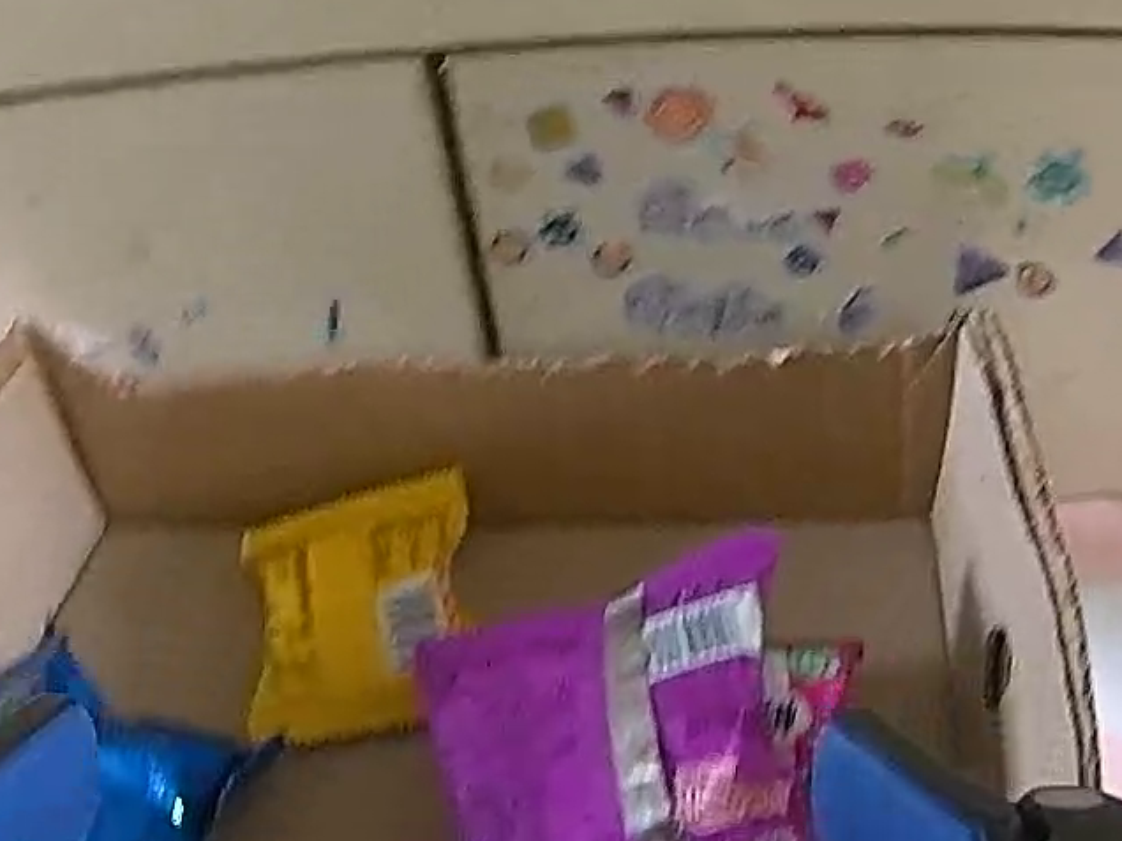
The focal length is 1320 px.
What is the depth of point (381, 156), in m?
0.35
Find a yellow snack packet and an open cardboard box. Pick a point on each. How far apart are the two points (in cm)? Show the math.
Yellow snack packet: pixel (351, 626), depth ~ 34.7 cm
Open cardboard box: pixel (995, 554), depth ~ 28.7 cm
Gap across the image ~ 15.5 cm
Depth gap = 34.7 - 28.7 = 6.0 cm
Total distance = sqrt(gap across the image**2 + depth gap**2) = sqrt(15.5**2 + 6.0**2) = 16.6 cm
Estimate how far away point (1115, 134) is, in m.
0.30
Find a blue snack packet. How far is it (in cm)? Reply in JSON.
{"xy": [142, 817], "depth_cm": 28.5}
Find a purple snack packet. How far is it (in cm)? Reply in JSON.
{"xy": [634, 764], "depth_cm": 25.5}
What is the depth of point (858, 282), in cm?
34.5
